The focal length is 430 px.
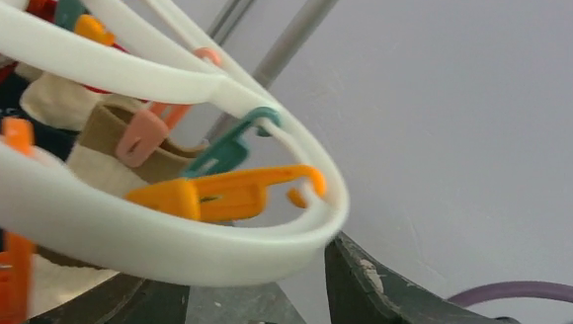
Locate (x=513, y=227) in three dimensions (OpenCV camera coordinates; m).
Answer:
(0.323, 0.095, 0.621)

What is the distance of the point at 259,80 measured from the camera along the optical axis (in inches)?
15.59

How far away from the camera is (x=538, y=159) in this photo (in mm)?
592

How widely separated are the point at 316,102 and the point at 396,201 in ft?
0.692

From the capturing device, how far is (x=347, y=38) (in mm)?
692

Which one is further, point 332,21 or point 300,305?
point 300,305

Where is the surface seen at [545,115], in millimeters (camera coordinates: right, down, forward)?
(339, -61, 580)

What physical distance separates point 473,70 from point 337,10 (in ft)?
0.743

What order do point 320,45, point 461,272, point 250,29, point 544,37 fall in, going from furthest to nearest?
point 250,29, point 320,45, point 461,272, point 544,37

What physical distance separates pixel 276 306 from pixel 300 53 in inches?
17.58

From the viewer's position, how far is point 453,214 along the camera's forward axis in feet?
2.157

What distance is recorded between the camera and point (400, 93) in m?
0.666

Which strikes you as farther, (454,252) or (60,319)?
(454,252)

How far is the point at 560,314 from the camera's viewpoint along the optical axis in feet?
1.974

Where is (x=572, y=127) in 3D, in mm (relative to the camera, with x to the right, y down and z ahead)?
(365, -43, 567)

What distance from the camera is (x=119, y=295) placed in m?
0.086

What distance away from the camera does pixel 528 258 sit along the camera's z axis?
0.618 metres

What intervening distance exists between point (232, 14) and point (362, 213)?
0.417 m

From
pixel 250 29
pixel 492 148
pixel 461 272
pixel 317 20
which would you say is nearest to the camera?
pixel 317 20

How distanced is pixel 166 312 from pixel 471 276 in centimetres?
65.3

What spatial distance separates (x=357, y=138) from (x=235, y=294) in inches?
13.10

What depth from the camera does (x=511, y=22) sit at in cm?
58.2

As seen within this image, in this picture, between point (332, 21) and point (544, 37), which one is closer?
point (544, 37)
